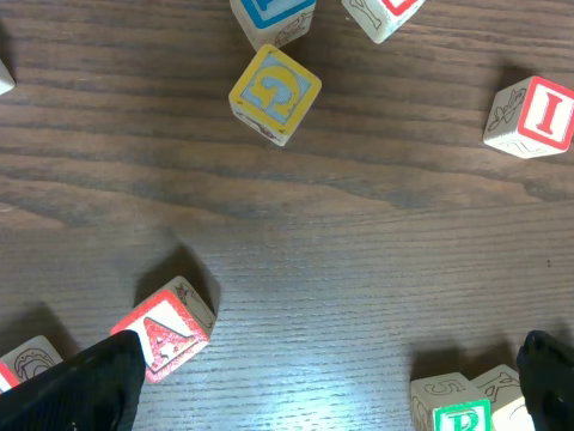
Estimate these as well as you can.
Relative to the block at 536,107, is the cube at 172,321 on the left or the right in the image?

left

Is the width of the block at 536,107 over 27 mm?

Yes.

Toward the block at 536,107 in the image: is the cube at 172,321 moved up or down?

up

